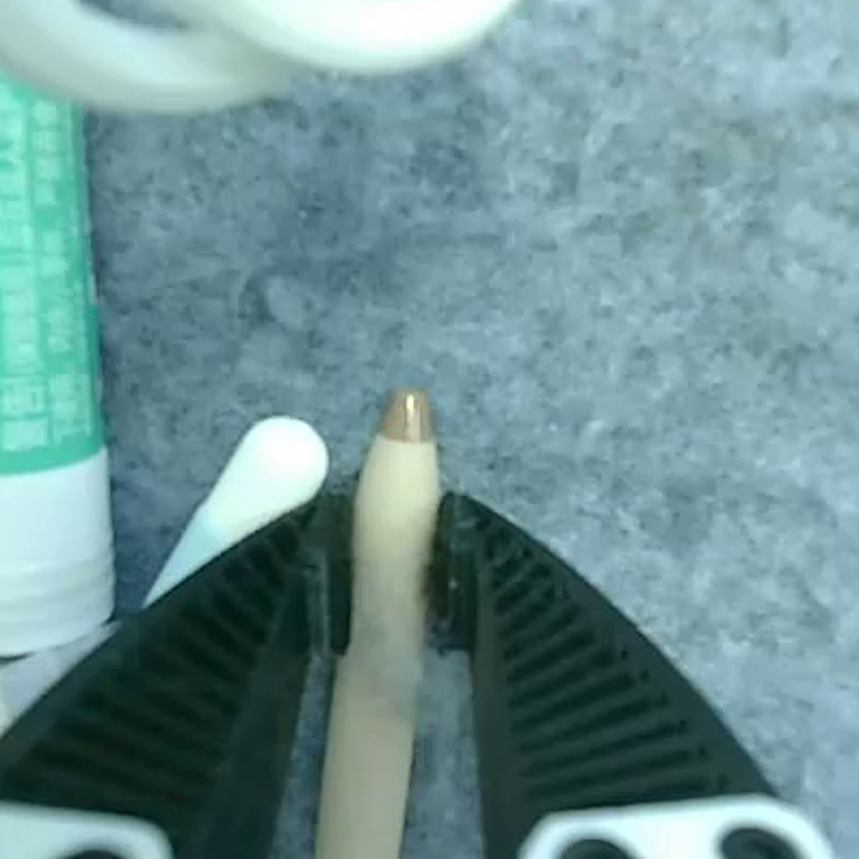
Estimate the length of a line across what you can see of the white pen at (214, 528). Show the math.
Actual size ≈ 3.0 cm
Opposite edges: (145, 598), (313, 430)
Size in pixels = sqrt((313 - 145)^2 + (598 - 430)^2) = 238 px
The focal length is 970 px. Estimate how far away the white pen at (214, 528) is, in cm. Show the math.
Depth = focal length * actual size / size in pixels = 970 * 3.0 / 238 = 12.2 cm
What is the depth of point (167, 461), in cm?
12.5
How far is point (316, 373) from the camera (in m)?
0.12
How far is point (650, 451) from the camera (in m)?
0.12
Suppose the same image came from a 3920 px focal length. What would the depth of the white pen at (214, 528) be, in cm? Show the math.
Depth = focal length * actual size / size in pixels = 3920 * 3.0 / 238 = 49.4 cm
